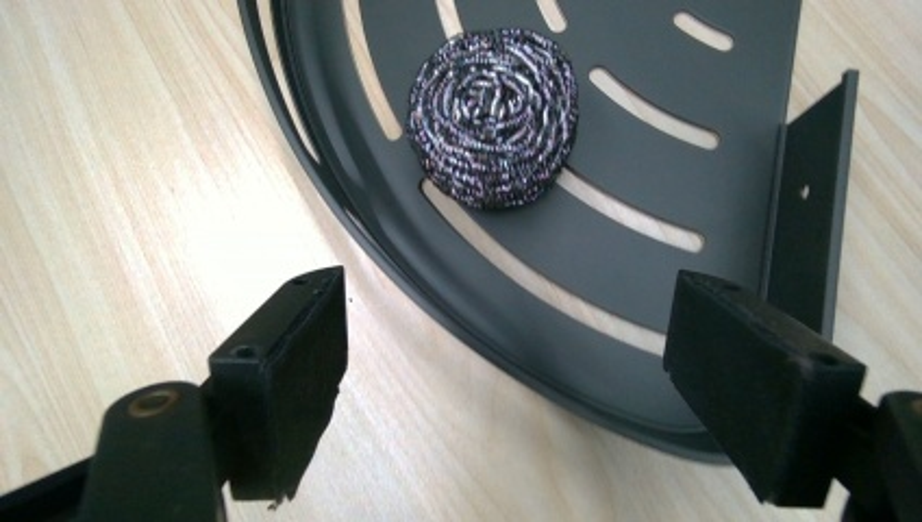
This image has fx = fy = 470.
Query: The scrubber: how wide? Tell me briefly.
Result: That'd be about 5.5 centimetres.
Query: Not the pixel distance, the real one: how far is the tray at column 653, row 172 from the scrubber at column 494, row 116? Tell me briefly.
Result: I get 7.2 centimetres.
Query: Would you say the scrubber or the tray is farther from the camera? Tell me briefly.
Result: The tray is further.
